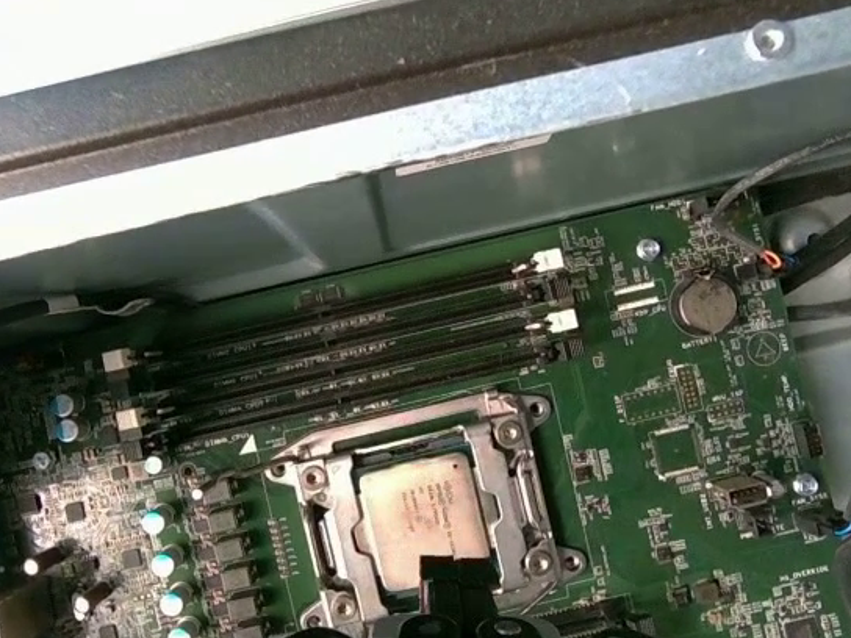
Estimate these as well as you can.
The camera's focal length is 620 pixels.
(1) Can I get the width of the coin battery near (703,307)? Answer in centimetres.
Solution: about 2.2 cm
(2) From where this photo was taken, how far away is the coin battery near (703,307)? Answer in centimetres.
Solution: about 21.5 cm
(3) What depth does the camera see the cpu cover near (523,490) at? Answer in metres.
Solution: about 0.213 m
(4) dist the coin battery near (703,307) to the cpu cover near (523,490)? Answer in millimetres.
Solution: about 89 mm
